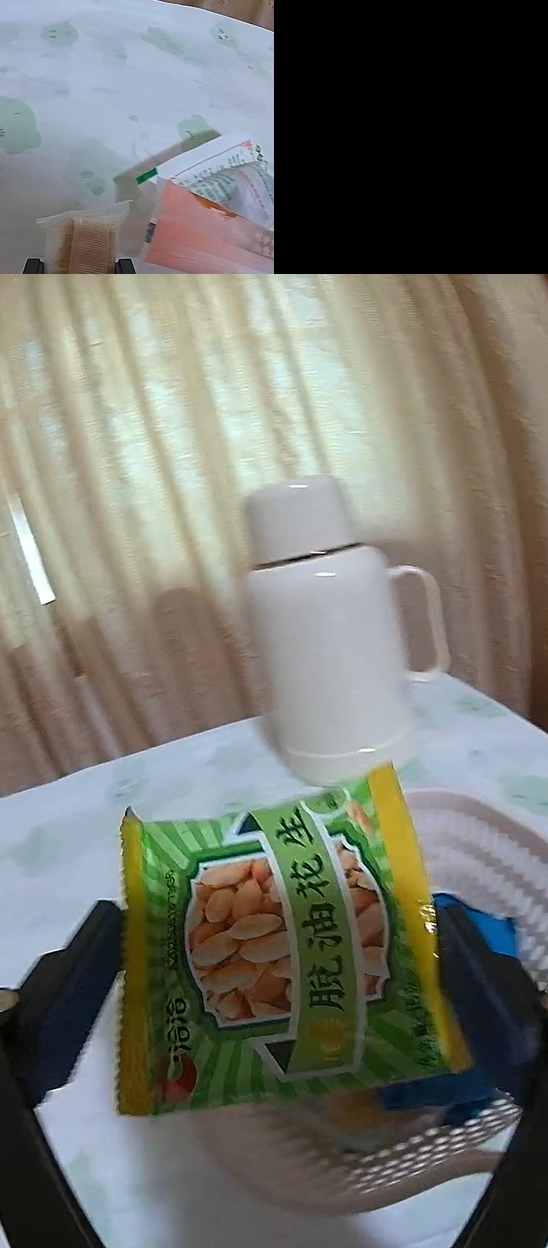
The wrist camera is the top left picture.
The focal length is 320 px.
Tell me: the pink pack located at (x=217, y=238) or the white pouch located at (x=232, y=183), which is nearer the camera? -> The pink pack is closest.
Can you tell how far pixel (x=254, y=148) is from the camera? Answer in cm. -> Roughly 22.3 centimeters from the viewpoint.
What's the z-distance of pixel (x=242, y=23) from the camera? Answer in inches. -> Its depth is about 18.6 inches.
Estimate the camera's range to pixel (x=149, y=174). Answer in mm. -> Maybe 184 millimeters.
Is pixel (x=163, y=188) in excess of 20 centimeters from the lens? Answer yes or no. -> no
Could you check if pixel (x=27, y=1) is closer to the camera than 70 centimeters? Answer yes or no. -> yes
